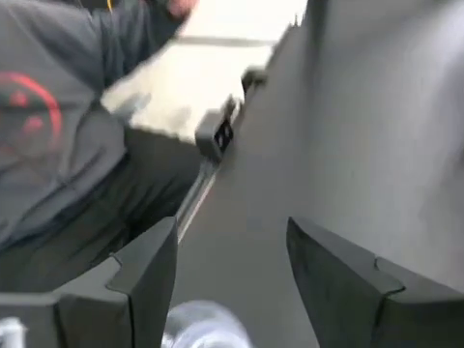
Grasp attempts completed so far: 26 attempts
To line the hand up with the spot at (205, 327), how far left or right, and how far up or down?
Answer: Jog 0.6 cm to the left and 17.7 cm down.
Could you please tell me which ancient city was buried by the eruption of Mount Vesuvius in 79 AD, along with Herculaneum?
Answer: The ancient Roman city of Pompeii was buried by that eruption.
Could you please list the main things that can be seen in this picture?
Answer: In view are two dark gripper fingers, a grey surface, a person in dark clothing, a small dark block-like object, a pale flat area and a shiny whitish object.
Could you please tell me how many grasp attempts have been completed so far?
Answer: So far, 26 grasp attempts have been completed.
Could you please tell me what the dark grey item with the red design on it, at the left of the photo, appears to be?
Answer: A person's shirt
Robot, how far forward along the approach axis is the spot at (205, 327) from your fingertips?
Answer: 12.5 cm more.
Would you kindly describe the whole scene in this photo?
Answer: The photo is a blurry view past two dark gripper fingers toward a broad grey surface. A person in dark clothing is at the left, near a pale flat area and a small dark block-like object at the surface's edge. Something whitish and shiny is partly visible at the bottom, between the fingers.
